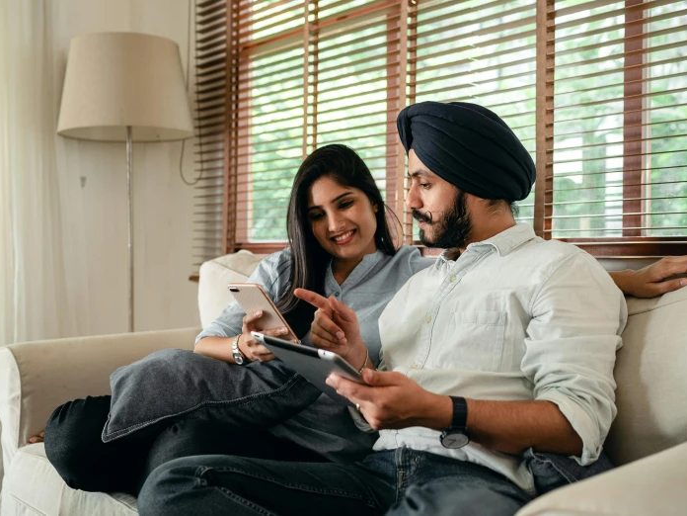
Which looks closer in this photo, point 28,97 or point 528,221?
point 528,221

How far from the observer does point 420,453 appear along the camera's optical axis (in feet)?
4.27

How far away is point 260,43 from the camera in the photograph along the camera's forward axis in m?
2.93

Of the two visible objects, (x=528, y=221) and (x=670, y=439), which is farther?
(x=528, y=221)

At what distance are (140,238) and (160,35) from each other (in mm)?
921

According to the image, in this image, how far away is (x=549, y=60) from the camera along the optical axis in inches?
78.4

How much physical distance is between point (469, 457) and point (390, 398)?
0.23m

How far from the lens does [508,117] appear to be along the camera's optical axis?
205 cm

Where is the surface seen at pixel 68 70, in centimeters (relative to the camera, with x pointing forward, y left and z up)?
(271, 105, 71)

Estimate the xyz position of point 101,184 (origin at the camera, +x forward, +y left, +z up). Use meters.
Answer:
(3.03, 1.04, 0.31)

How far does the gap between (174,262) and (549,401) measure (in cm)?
240

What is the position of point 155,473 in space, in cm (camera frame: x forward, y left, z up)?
(126, 33, -38)

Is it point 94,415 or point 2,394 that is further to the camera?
point 2,394

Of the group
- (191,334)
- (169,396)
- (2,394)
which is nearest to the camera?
(169,396)

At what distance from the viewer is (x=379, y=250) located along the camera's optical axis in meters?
1.95

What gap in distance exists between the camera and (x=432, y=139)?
59.4 inches

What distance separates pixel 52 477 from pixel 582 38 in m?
1.80

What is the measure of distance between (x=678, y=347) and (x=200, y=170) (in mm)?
2364

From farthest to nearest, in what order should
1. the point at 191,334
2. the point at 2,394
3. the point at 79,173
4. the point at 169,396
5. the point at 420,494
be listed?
the point at 79,173 → the point at 191,334 → the point at 2,394 → the point at 169,396 → the point at 420,494

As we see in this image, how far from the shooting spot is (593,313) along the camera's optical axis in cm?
126

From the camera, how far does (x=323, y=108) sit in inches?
107

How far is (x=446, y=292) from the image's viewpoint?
1.48 metres

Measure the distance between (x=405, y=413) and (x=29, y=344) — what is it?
1253mm
